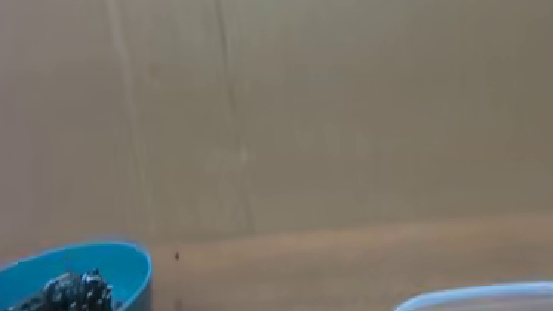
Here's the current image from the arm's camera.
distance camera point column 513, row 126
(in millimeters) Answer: 572
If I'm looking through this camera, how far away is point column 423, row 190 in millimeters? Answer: 618
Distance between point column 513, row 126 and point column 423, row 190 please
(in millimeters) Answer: 142
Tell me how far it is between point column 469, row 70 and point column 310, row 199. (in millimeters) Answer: 265
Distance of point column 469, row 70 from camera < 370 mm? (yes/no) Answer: no
